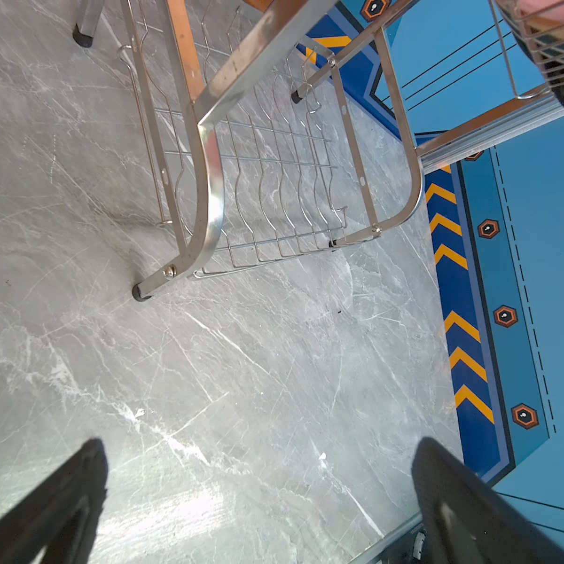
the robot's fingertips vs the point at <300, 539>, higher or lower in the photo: higher
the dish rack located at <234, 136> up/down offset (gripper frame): 57mm up
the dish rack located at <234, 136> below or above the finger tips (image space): above
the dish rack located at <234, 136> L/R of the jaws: left
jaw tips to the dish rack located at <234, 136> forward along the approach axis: 372mm
